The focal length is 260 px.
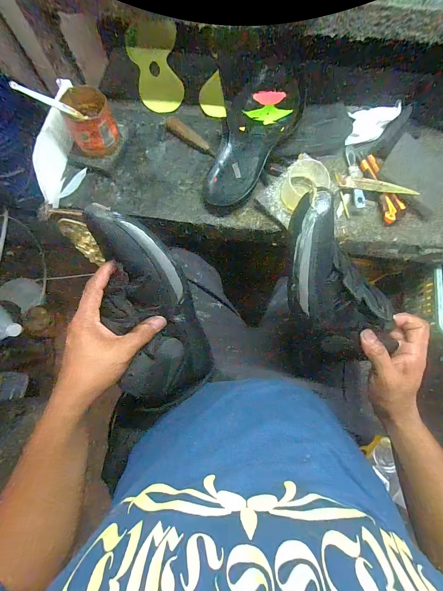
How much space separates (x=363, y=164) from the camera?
0.481m

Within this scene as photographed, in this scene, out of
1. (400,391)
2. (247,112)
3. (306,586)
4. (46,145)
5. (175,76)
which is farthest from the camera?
(175,76)

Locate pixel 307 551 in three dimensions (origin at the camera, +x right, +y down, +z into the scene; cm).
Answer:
(5.6, 16.8, 17.2)

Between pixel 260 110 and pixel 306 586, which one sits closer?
pixel 306 586

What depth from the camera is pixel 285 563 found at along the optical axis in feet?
0.545

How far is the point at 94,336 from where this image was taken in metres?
0.291

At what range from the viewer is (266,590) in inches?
6.05

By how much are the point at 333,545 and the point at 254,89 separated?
0.659 metres

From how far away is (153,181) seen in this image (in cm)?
51.0

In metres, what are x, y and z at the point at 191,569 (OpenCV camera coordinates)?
(-0.018, 0.169, 0.162)

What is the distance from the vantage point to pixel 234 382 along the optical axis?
0.394 m

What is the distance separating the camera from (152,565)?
0.536 feet

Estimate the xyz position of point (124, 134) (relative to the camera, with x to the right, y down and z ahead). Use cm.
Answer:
(-19.4, -32.1, 52.6)

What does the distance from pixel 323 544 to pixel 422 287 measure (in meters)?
0.560

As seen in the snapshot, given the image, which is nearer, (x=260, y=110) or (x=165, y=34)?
(x=260, y=110)

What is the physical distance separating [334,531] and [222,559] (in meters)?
0.081

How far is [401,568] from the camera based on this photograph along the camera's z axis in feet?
0.550

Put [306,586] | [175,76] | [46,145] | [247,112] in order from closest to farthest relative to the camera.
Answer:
[306,586], [46,145], [247,112], [175,76]

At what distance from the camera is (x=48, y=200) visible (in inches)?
19.06

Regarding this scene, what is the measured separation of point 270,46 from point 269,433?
659mm

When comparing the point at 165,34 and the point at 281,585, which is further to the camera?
the point at 165,34

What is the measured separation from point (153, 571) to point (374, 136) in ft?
2.165

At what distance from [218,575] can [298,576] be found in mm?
48
